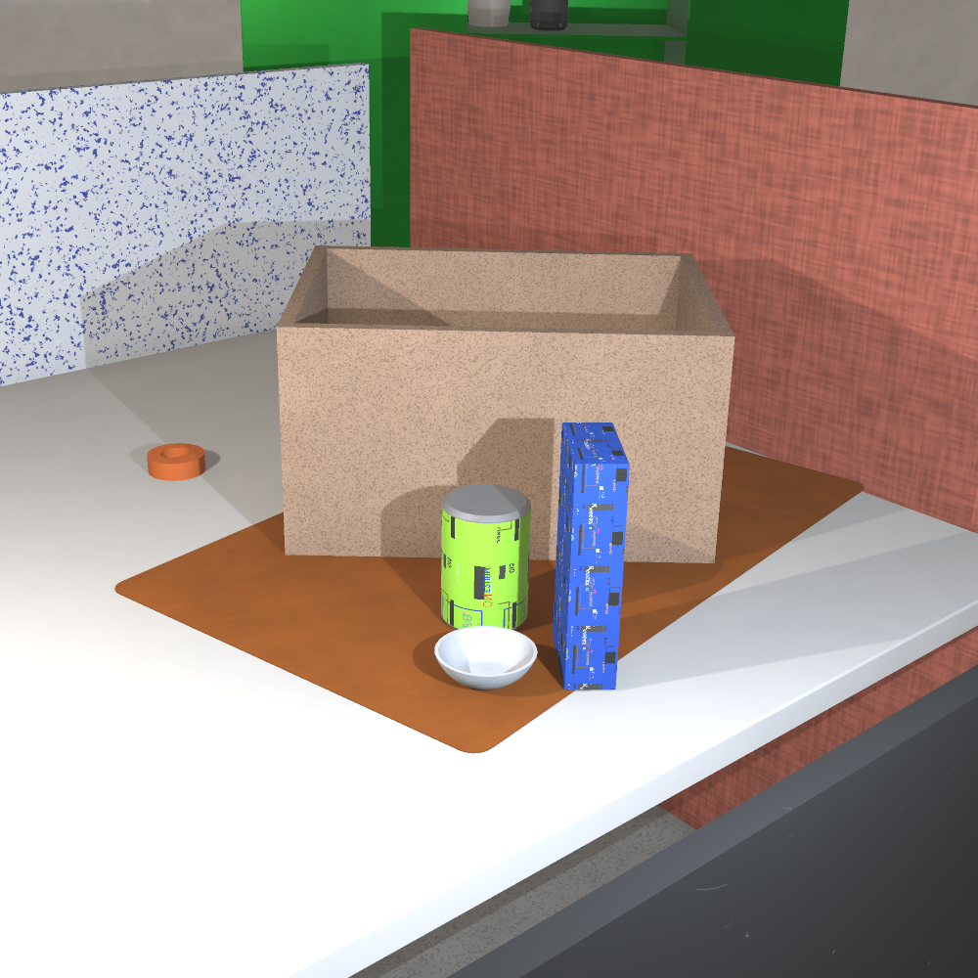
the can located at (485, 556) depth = 118.4cm
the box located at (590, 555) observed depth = 109.3cm
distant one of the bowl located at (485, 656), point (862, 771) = the bowl located at (485, 656)
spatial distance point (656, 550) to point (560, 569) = 21.6cm
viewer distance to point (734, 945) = 72.9cm
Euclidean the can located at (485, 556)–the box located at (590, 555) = 12.1cm
